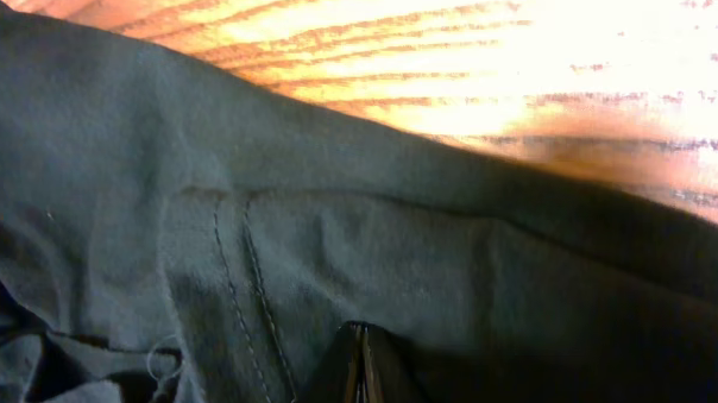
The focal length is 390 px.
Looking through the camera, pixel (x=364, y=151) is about 9.9cm away.
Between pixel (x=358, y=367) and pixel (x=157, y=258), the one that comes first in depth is pixel (x=358, y=367).
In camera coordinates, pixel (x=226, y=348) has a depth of 10.4cm.
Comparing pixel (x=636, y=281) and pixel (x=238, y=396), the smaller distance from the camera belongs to pixel (x=636, y=281).
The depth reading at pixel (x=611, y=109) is 7.7cm.
